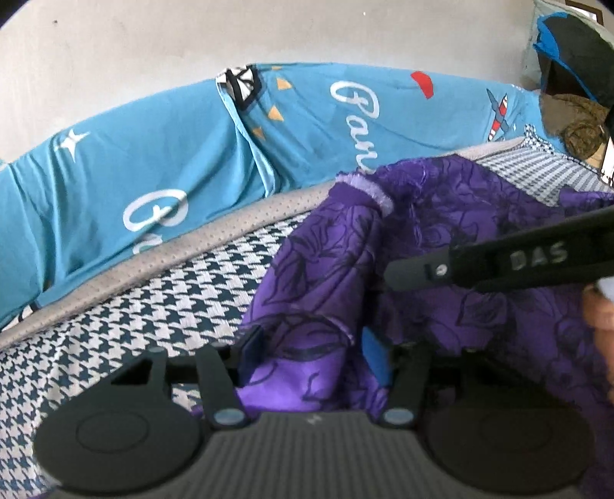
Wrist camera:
Relative to the surface at (464, 208), how far back does the surface at (253, 131) sit? A rough figure will do. Tell me briefly.
Answer: In this image, the surface at (253, 131) is behind the surface at (464, 208) by roughly 5 cm.
Relative to the surface at (207, 112), how far back does the surface at (299, 34) sit? A rough figure will do. Tell me briefly.
Answer: In this image, the surface at (299, 34) is behind the surface at (207, 112) by roughly 7 cm.
Relative to the surface at (521, 263), how far back does the surface at (225, 121) sit? A rough figure will do. Tell me briefly.
Answer: In this image, the surface at (225, 121) is behind the surface at (521, 263) by roughly 20 cm.
How far away does the surface at (405, 196) sit from the point where this was shot? A rough figure will do. Tell me briefly.
Answer: Relative to the camera, the surface at (405, 196) sits at a depth of 28 cm.
